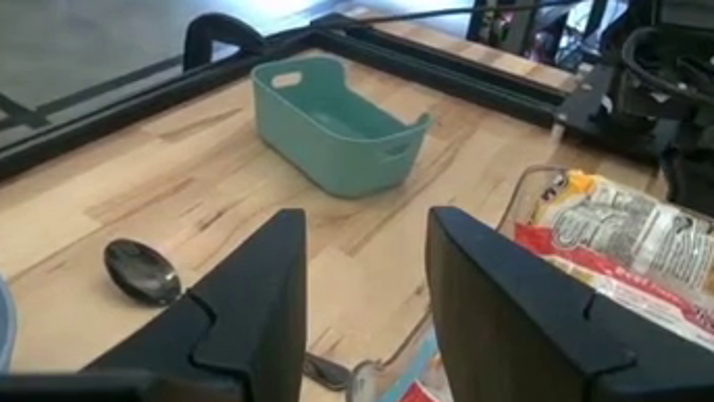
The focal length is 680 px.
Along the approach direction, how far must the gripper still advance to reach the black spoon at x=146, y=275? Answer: Approximately 0.257m
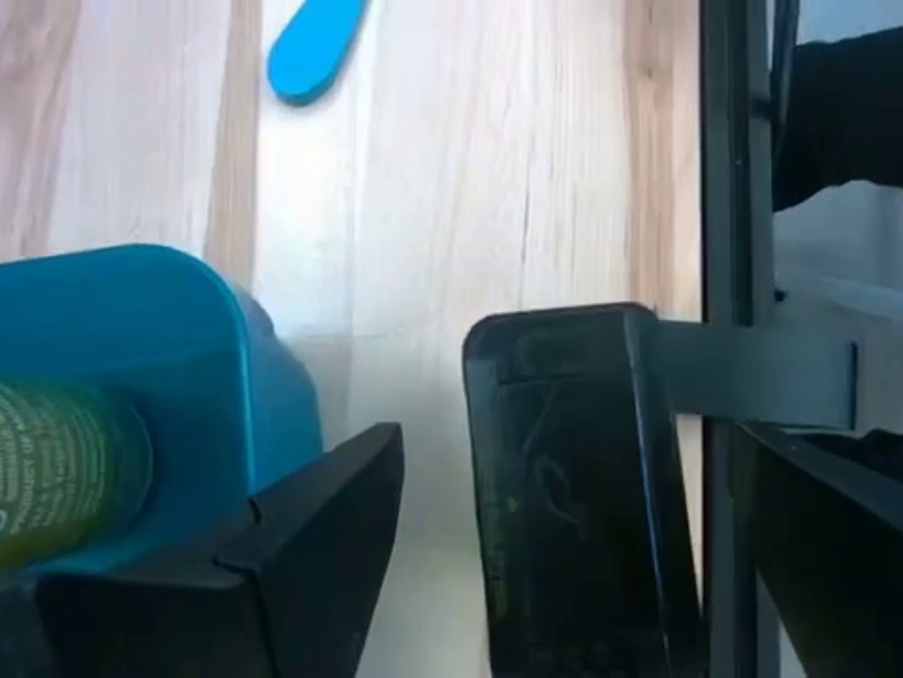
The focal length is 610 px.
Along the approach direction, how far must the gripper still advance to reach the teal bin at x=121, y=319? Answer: Approximately 0.029m
